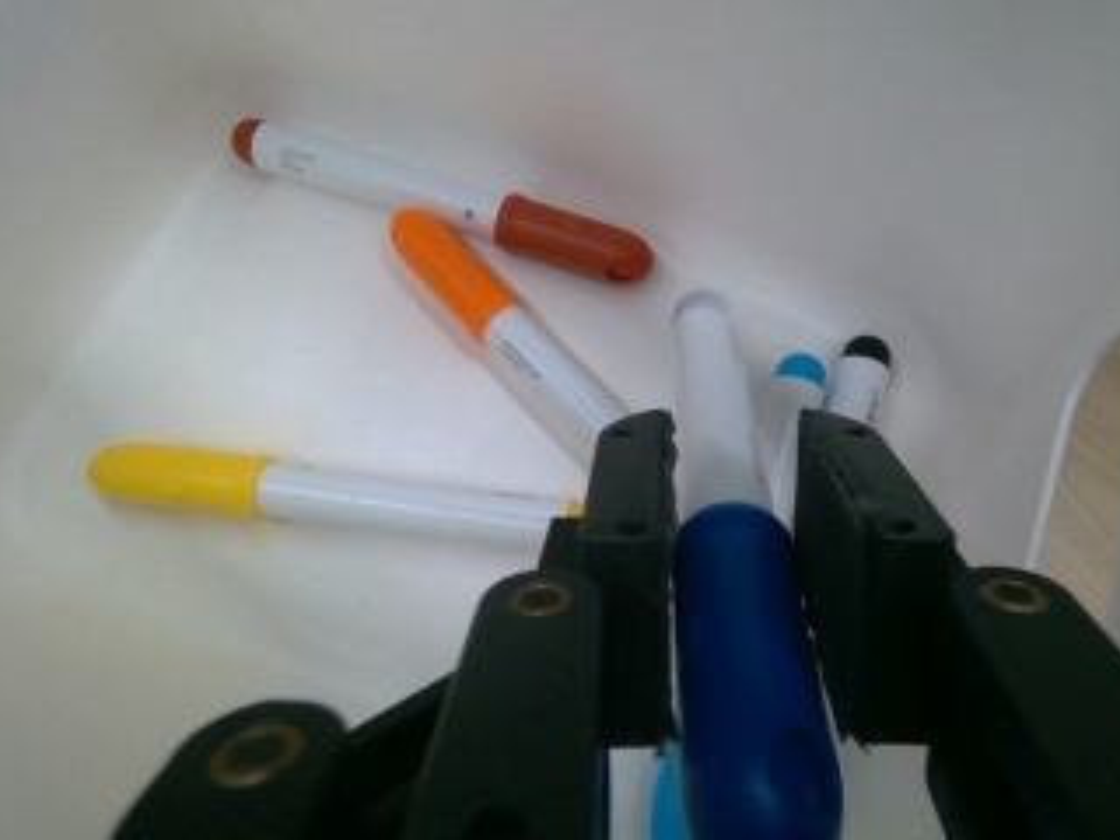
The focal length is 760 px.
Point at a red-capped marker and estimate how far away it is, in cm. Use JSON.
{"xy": [540, 232], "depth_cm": 22.4}
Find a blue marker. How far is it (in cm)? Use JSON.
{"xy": [761, 782], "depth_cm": 7.5}
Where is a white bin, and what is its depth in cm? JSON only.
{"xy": [1009, 180], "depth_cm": 16.2}
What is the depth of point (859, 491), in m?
0.080
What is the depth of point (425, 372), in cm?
22.5
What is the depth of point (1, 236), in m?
0.191
